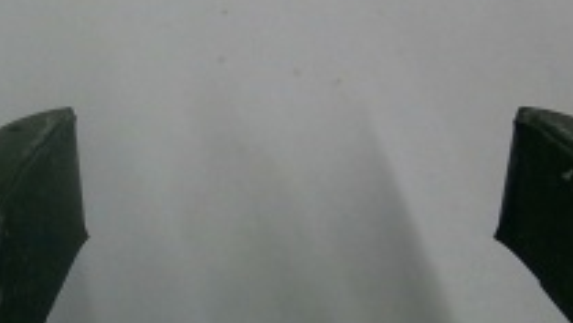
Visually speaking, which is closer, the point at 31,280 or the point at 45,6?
the point at 31,280

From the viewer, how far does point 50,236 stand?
8.5 centimetres

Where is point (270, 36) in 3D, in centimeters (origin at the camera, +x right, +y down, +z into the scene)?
(-0.4, -3.2, 15.1)

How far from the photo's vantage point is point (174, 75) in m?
0.146

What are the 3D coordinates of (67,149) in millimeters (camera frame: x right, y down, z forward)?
(-34, -2, 91)

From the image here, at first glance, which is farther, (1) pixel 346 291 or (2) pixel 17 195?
(1) pixel 346 291

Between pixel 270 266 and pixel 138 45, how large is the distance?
6.4cm

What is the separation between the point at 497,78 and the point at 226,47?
69 millimetres

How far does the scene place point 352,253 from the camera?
5.41 inches

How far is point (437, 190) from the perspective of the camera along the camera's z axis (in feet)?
0.468

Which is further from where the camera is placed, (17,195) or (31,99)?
(31,99)

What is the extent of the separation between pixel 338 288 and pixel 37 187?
0.076m

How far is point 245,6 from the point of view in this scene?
0.153 metres

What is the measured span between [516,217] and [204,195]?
69mm

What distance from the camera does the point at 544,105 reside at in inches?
5.92

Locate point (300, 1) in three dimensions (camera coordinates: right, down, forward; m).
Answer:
(0.003, -0.042, 0.154)

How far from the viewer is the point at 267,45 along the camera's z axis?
150 mm

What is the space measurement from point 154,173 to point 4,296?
0.071 metres

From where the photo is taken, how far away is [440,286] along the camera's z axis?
0.449 feet

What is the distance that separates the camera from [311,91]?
14.7 cm

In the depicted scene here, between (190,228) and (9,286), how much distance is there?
0.066 m
